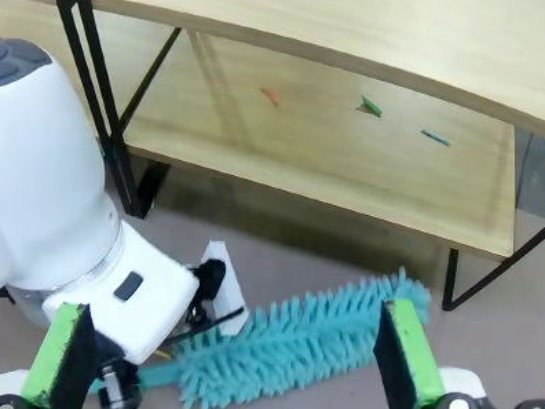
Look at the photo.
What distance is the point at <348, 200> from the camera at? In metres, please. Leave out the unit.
0.454
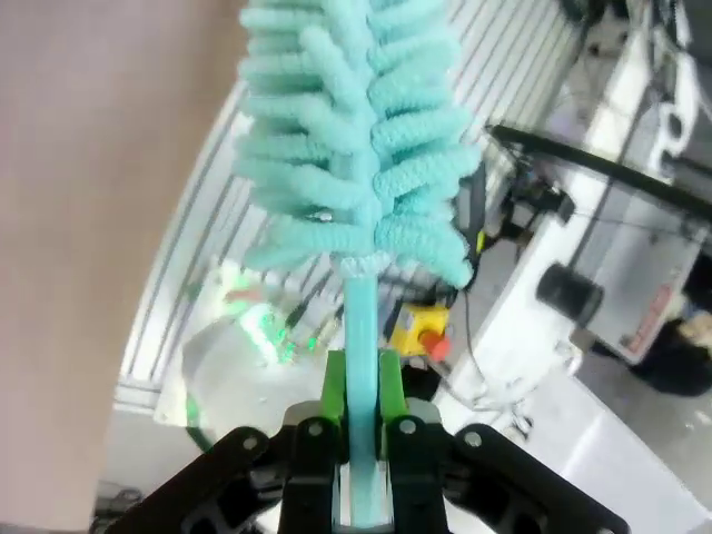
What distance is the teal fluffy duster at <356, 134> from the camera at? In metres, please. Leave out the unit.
0.094
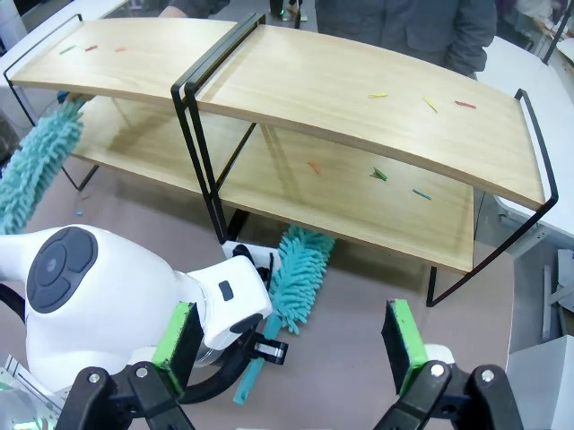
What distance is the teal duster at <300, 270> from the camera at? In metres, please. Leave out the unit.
0.513
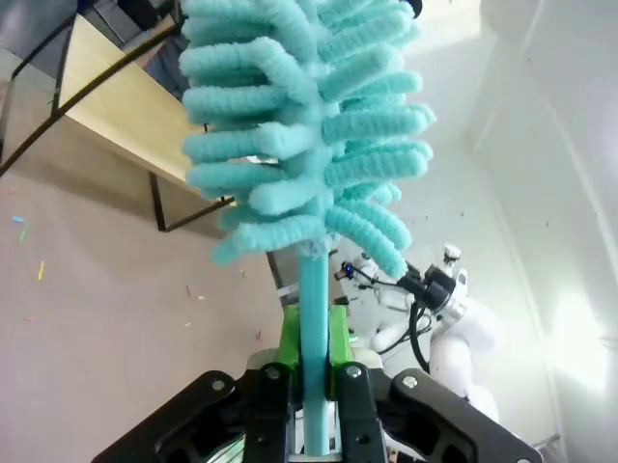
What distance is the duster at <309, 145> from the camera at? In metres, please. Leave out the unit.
0.090
